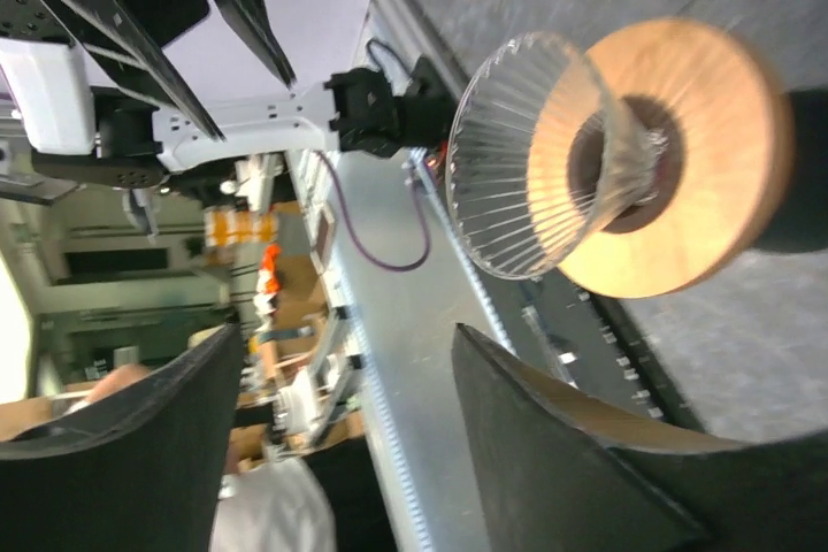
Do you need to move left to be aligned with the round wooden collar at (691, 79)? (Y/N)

N

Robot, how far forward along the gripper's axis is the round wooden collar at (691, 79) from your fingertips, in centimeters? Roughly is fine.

10

